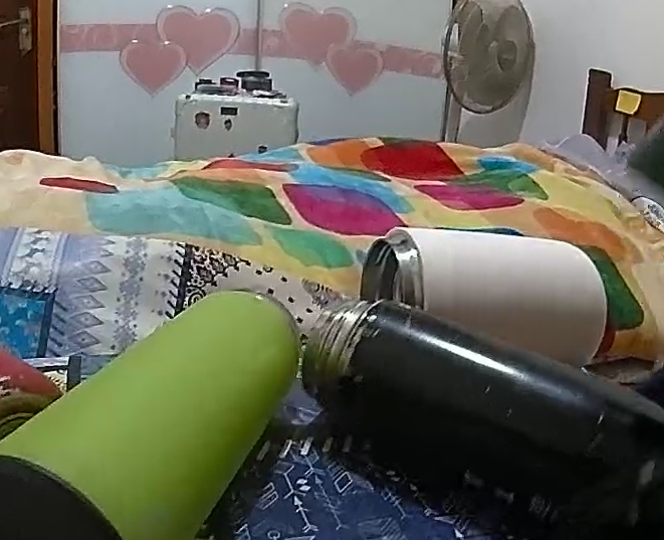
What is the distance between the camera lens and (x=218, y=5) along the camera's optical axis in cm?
200.4

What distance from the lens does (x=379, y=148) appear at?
1.19 meters

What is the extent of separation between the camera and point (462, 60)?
1.78 m

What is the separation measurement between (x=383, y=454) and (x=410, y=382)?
0.143 ft

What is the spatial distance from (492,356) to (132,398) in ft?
0.46

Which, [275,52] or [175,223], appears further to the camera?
[275,52]

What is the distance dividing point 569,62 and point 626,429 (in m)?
1.88

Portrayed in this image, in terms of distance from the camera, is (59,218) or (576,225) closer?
(59,218)

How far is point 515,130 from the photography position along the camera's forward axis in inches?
82.71

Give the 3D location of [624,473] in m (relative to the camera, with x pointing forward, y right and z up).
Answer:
(0.187, 0.103, -0.061)

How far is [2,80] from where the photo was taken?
7.569 ft

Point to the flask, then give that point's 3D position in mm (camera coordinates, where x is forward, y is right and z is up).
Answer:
(472, 392), at (231, 55, -44)

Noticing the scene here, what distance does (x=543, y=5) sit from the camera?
187.5 centimetres

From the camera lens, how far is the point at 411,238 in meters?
0.33

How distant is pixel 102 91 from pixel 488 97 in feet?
4.16

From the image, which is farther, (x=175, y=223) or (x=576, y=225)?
(x=576, y=225)

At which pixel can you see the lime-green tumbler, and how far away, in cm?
[131,442], 15.6 cm

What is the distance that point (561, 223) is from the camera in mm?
956

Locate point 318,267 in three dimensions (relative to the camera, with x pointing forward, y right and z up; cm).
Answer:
(65.2, -1.4, 0.2)
